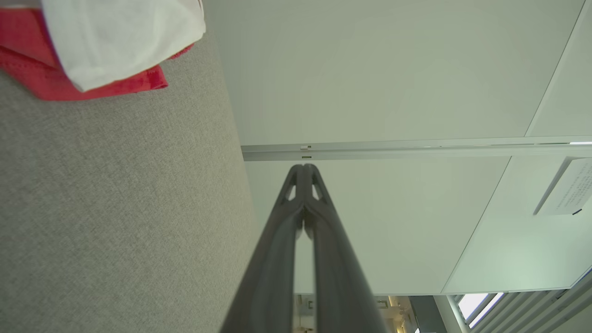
depth reading for the garment @ (107,46):
11.3 cm
the spot at (472,71) vs the spot at (97,125) nearer:
the spot at (97,125)
the spot at (175,68) distance from lens:
23.4 cm
measured depth of the spot at (362,139):
75.1 cm
dist the spot at (362,139) to the garment @ (107,46):
71.3 cm
depth of the spot at (90,119):
14.4 cm
